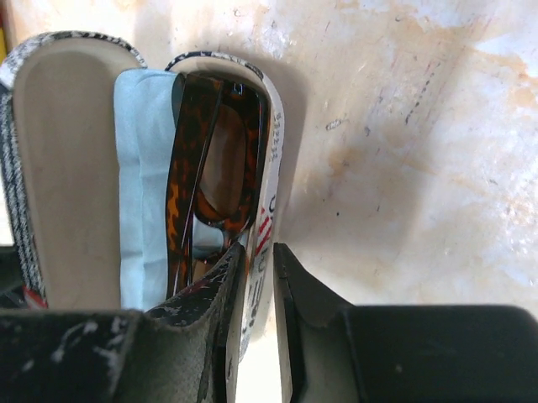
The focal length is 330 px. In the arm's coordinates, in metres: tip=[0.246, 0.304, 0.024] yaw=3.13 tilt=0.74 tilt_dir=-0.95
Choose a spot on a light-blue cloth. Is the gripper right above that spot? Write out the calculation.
Light-blue cloth: pixel (143, 91)
Spot straight below the gripper: (260, 248)
Gap right in the image ~ -0.037 m
Gap up in the image ~ 0.067 m
Image right, in the arm's axes = (cos(yaw), sin(yaw)) = (cos(3.13), sin(3.13)) = (-1.000, 0.012)
Image up, in the arm's axes = (-sin(yaw), cos(yaw)) = (-0.012, -1.000)
Move = gap right * image right + gap up * image up = -0.037 * (-1.000, 0.012) + 0.067 * (-0.012, -1.000) = (0.036, -0.067) m
New position = tip + move = (0.246, 0.304) + (0.036, -0.067) = (0.282, 0.237) m
Length of the move = sqrt(0.036**2 + (-0.067)**2) = 0.076 m
Lined up (within 0.02 m)? 0.076 >= 0.02, so no
